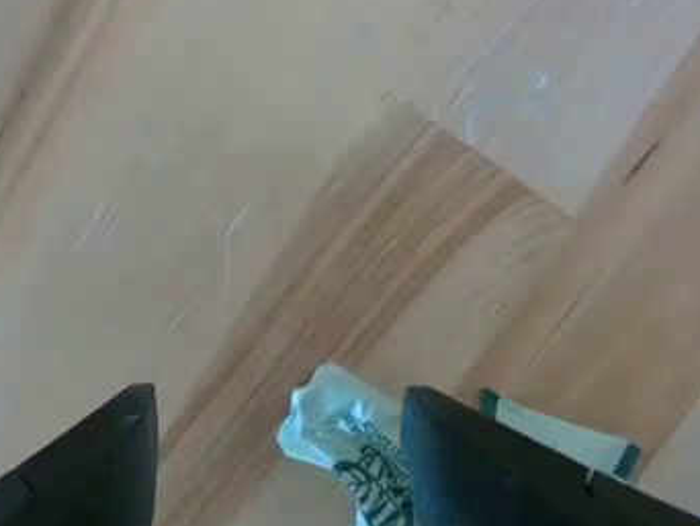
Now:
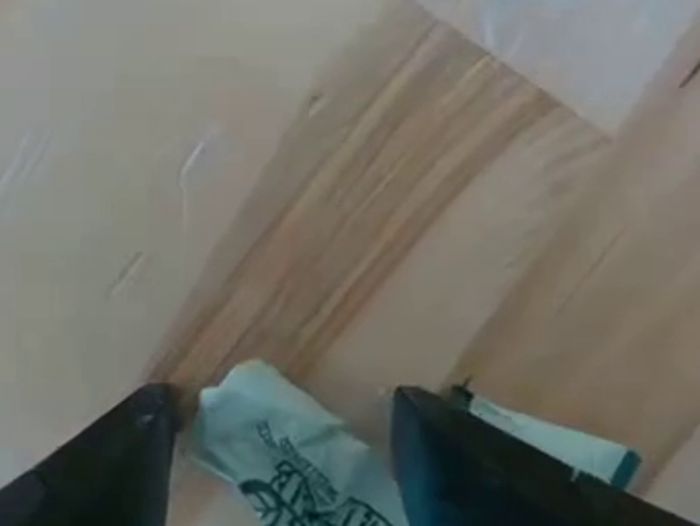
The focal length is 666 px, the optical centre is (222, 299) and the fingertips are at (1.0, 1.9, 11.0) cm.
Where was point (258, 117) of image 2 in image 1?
[286, 195]
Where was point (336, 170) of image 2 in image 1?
[350, 237]
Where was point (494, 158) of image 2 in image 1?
[478, 231]
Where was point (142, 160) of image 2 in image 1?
[192, 227]
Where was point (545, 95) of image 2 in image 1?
[518, 183]
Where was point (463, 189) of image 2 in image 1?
[454, 254]
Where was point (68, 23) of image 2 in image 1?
[138, 121]
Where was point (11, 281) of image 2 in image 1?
[83, 320]
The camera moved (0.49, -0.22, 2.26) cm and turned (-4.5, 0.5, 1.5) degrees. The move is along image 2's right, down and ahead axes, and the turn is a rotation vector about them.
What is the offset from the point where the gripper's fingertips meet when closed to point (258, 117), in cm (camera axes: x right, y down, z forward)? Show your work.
Same point in image 1: (286, 195)
Lens distortion: small
Without the rotation = (286, 195) rotated by (4.5, -0.5, -1.5) degrees = (278, 139)
Shift in y = 139 - 117 = 22 px
Pixels from centre = 139 - 299 = -160 px
Depth = (focal length * move down - pixels from centre * move ahead) / shift = (666 * (-0.22) - (-160) * 2.26) / 22 = (-146.52 - (-361.6)) / 22 = 215.08 / 22 = 9.8 cm
Right of the camera = (x - centre x) * depth / focal length = (258 - 222) * 9.8 / 666 = 0.5 cm
Down from the camera = (y - centre y) * depth / focal length = (117 - 299) * 9.8 / 666 = -2.7 cm
Offset = (right, down, depth) - fingertips = (0.5, -2.7, 9.8) - (1.0, 1.9, 11.0) = (-0.5, -4.6, -1.2) cm
Would closing now pinch that exact spot? no
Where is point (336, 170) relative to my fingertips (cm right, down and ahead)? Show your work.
Same point in image 1: (350, 237)
Lens distortion: small
Without the rotation = (350, 237) rotated by (4.5, -0.5, -1.5) degrees = (343, 181)
Shift in y = 181 - 170 = 11 px
Pixels from centre = 181 - 299 = -118 px
Depth = (focal length * move down - pixels from centre * move ahead) / shift = (666 * (-0.22) - (-118) * 2.26) / 11 = (-146.52 - (-266.68)) / 11 = 120.16 / 11 = 10.9 cm
Right of the camera = (x - centre x) * depth / focal length = (336 - 222) * 10.9 / 666 = 1.9 cm
Down from the camera = (y - centre y) * depth / focal length = (170 - 299) * 10.9 / 666 = -2.1 cm
Offset = (right, down, depth) - fingertips = (1.9, -2.1, 10.9) - (1.0, 1.9, 11.0) = (0.9, -4.0, -0.1) cm
Would closing now pinch that exact spot? no
